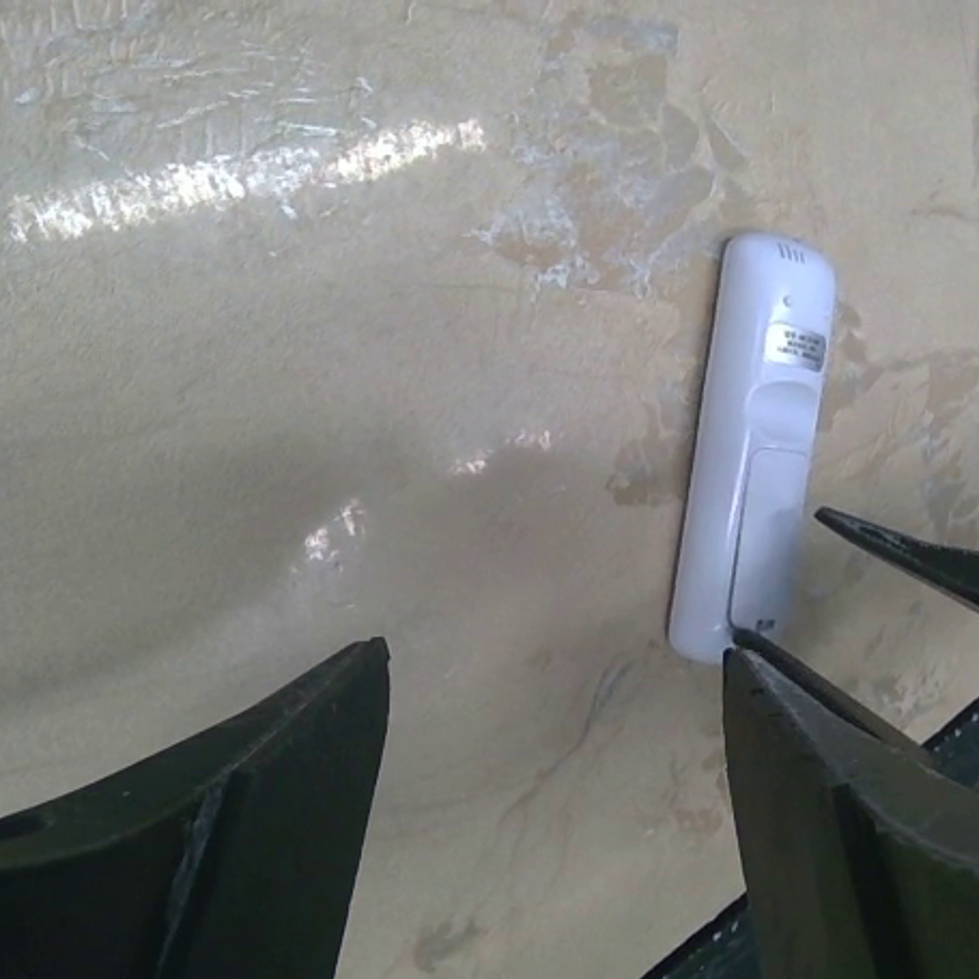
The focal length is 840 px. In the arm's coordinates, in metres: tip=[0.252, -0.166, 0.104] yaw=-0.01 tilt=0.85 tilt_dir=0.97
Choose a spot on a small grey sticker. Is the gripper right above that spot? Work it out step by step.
Small grey sticker: at (792, 345)
Where the gripper would land: (377, 565)
Error right in the picture ≈ 0.131 m
Error up in the picture ≈ 0.061 m
Picture right, in the arm's axes = (cos(yaw), sin(yaw)) = (cos(-0.01), sin(-0.01)) = (1.000, -0.010)
Picture up, in the arm's axes = (-sin(yaw), cos(yaw)) = (0.010, 1.000)
Move = error right × picture right + error up × picture up = 0.131 × (1.000, -0.010) + 0.061 × (0.010, 1.000) = (0.132, 0.060) m
Target = tip + move = (0.252, -0.166) + (0.132, 0.060) = (0.384, -0.106) m
Length of the move = √(0.132² + 0.060²) = 0.145 m
Lined up (within 0.02 m)? 0.145 ≥ 0.02, so no
